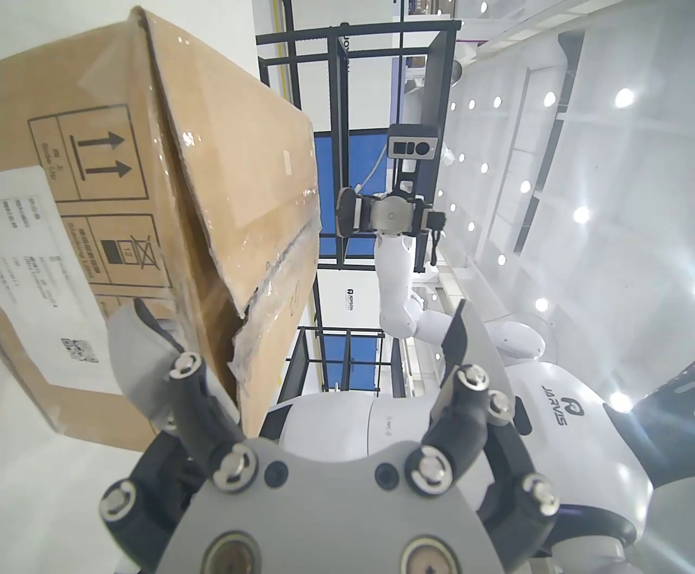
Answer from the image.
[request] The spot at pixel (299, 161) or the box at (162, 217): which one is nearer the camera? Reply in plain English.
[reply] Pretty sure it's the box at (162, 217).
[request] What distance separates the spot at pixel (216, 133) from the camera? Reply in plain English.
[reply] 0.114 m, roughly.
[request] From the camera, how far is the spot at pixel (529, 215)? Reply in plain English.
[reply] 4.492 m, roughly.
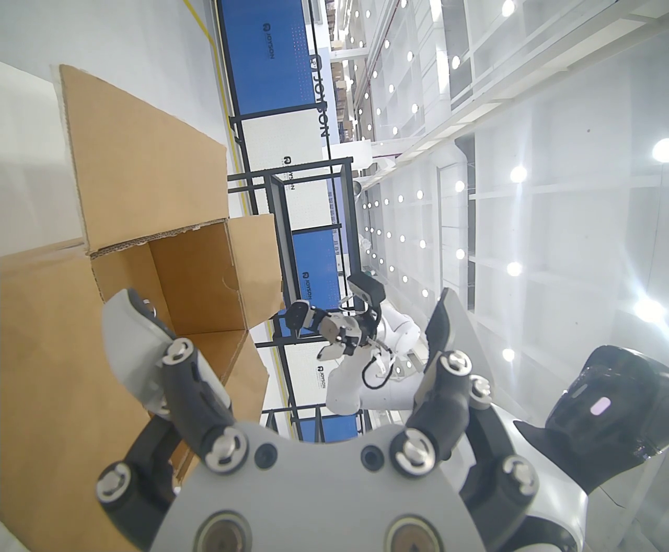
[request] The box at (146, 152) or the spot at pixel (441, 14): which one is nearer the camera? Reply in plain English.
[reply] Pretty sure it's the box at (146, 152).
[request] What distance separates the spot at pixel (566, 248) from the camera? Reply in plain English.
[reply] 3.270 m, roughly.
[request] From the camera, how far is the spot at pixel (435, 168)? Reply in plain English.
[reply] 5.622 m, roughly.
